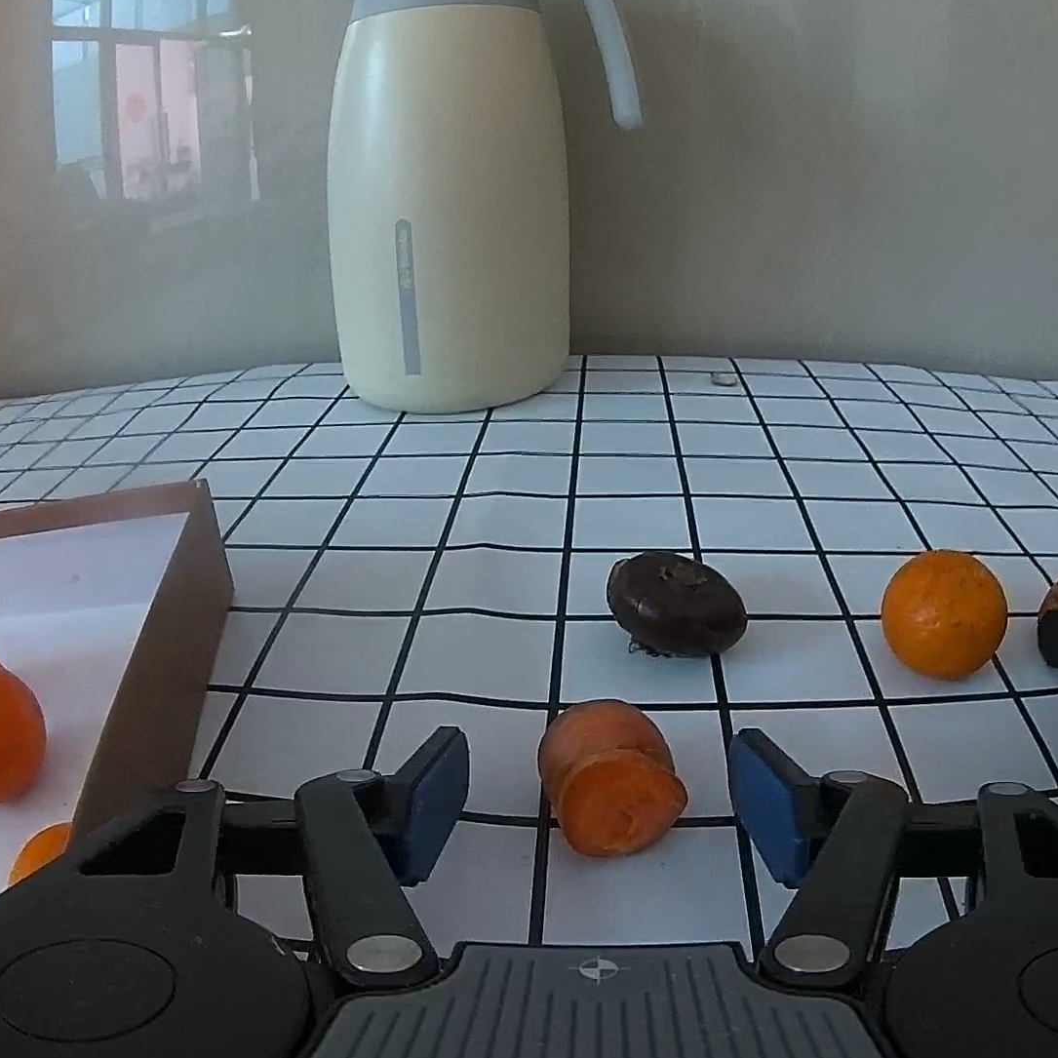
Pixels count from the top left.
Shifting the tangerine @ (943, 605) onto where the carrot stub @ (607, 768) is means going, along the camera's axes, 9.6 cm to the left, 3.1 cm down and 4.5 cm back.
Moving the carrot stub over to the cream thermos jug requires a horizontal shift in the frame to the left.
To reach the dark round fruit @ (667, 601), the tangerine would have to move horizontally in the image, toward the left.
